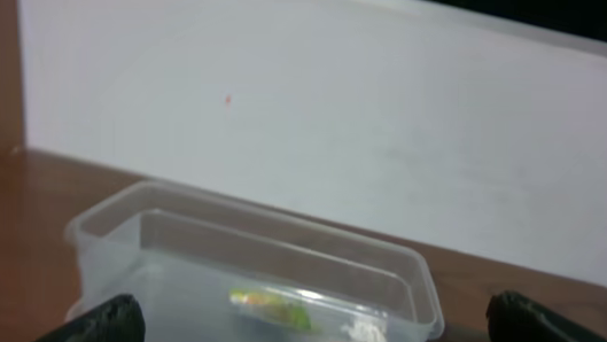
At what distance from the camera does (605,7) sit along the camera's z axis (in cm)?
51.2

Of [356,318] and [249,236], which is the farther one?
[249,236]

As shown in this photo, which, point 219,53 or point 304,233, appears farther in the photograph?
point 219,53

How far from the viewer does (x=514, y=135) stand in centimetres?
56.7

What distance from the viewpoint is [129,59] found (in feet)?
1.999

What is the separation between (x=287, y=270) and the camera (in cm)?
42.7

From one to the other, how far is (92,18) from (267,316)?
555 millimetres

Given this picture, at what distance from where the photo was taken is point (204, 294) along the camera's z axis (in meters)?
0.305

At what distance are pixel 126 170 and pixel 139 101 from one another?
12.7cm

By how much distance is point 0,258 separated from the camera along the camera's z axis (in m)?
0.408

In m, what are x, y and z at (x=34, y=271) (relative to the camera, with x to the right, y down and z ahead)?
(-0.286, 0.107, 0.399)

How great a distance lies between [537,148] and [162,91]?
605mm

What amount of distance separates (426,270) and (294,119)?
0.331 metres

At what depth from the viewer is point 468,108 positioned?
56.5cm

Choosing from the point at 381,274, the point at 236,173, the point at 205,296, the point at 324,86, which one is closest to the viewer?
the point at 205,296

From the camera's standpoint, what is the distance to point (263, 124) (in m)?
0.612

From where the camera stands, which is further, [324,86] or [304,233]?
[324,86]

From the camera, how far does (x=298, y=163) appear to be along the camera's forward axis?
2.045ft

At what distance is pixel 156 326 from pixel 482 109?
1.708ft

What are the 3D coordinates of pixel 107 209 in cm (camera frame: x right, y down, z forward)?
(-18.3, 3.6, 35.1)

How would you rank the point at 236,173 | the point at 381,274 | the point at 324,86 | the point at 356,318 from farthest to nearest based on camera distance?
the point at 236,173 → the point at 324,86 → the point at 381,274 → the point at 356,318

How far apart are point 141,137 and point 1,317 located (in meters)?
0.362

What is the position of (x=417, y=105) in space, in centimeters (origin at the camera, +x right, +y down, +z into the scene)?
(17.6, -10.1, 57.2)
